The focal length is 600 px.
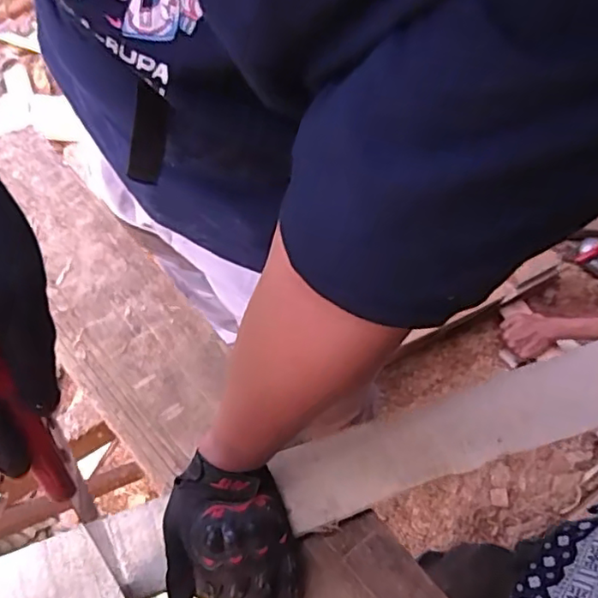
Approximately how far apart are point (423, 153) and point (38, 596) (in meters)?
0.480

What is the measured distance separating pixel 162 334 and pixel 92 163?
74.6cm

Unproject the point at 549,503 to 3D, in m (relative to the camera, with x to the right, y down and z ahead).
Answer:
(0.496, 0.420, 1.223)

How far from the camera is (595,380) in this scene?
67.9 centimetres

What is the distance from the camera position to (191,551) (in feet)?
1.578

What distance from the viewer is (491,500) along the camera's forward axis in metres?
1.240

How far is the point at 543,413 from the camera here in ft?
2.134

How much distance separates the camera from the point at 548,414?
2.136 feet

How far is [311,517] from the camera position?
549 millimetres

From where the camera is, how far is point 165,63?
1.141 ft

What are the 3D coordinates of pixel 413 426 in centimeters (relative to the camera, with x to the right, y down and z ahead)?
(11.1, 13.1, 60.6)

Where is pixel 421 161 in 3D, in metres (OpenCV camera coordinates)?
(0.043, -0.047, 0.249)

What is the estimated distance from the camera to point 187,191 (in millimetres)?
537

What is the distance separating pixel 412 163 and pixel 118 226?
53.4 cm

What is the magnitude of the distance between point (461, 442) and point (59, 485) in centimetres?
41.5

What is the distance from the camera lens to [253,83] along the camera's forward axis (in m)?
0.343
